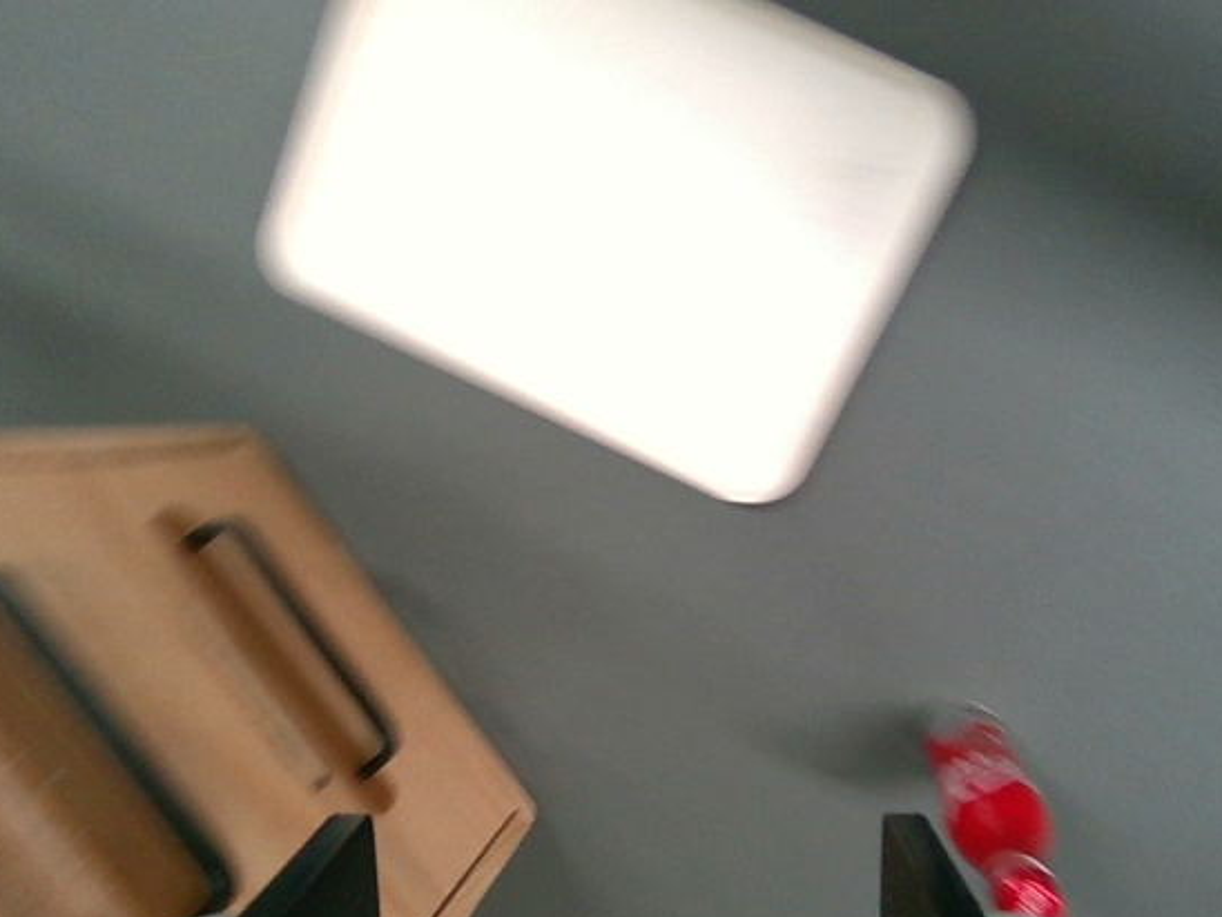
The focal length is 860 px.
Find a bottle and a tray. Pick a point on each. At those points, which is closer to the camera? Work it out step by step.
Bottle: at (991, 815), depth: about 44.6 cm
Tray: at (618, 221), depth: about 53.8 cm
Depths: 44.6 < 53.8
Closer to the camera: bottle
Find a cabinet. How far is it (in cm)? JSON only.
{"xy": [150, 670], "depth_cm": 39.8}
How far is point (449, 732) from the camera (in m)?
0.577
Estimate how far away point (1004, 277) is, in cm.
50.6
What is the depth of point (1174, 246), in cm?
48.8
